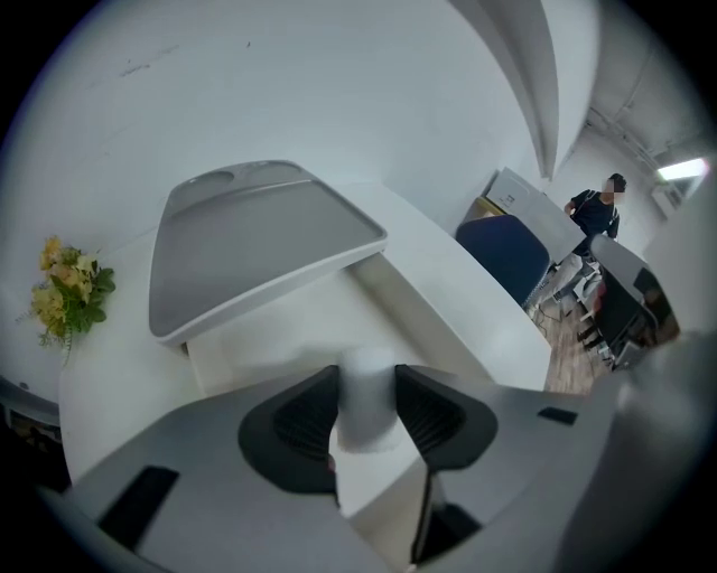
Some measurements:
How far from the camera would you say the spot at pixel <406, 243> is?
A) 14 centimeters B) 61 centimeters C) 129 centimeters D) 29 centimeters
D
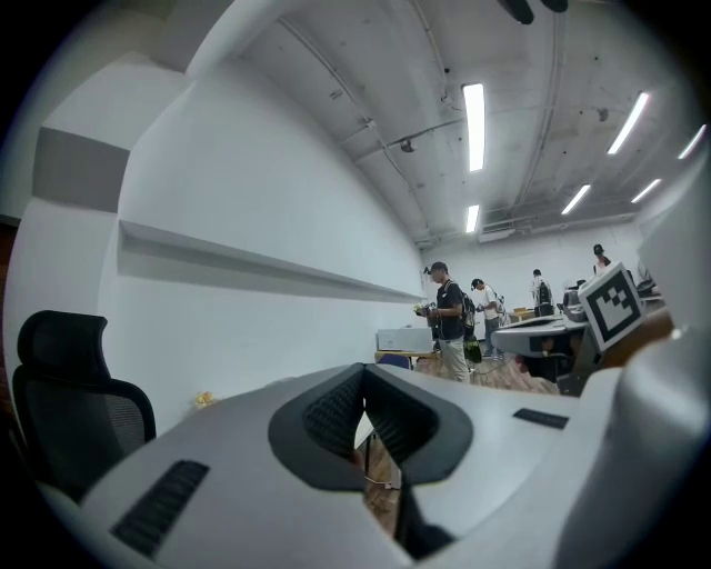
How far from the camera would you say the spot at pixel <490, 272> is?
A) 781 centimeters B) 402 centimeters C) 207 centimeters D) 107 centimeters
B
